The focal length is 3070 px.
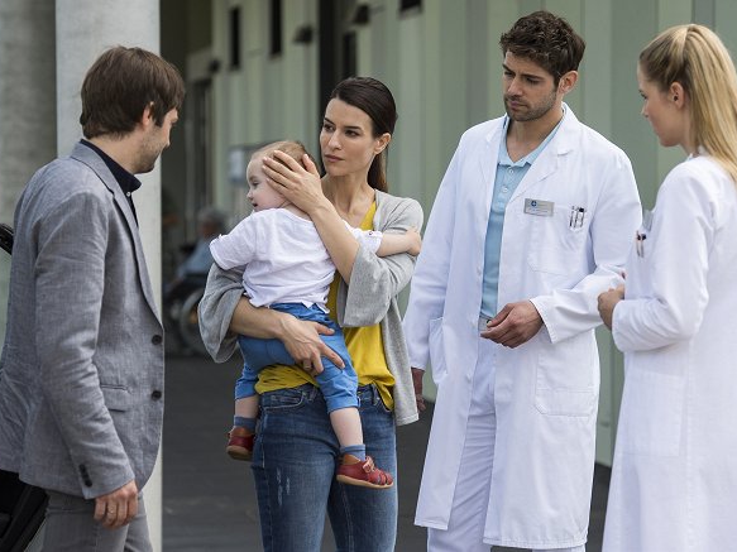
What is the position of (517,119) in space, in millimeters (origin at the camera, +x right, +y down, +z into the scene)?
(429, -451, 8822)

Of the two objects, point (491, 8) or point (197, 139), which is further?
point (197, 139)

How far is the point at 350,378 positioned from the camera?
7.65m

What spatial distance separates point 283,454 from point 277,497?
12cm

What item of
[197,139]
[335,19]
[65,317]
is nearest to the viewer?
[65,317]

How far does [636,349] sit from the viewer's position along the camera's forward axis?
723 centimetres

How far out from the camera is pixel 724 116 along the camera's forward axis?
279 inches

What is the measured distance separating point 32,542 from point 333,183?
57.1 inches

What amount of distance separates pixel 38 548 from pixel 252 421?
117cm

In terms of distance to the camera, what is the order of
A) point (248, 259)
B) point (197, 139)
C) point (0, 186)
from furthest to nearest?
point (197, 139)
point (0, 186)
point (248, 259)

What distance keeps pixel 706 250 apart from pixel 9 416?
5.33 feet

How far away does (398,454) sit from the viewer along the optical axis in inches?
737

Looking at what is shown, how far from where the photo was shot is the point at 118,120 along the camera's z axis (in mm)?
6851

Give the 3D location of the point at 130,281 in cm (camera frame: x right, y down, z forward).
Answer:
(-53, 1, 683)

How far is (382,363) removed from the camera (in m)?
7.96

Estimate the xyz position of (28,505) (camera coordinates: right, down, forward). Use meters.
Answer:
(-0.96, 0.65, 8.64)

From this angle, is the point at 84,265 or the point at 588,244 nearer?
the point at 84,265

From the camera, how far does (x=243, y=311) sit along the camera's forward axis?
25.3 ft

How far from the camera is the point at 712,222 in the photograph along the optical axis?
6.98m

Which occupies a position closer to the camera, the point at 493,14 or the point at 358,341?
the point at 358,341

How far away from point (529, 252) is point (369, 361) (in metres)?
0.96

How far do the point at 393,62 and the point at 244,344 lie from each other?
17781 millimetres

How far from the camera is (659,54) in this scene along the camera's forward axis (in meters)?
7.18
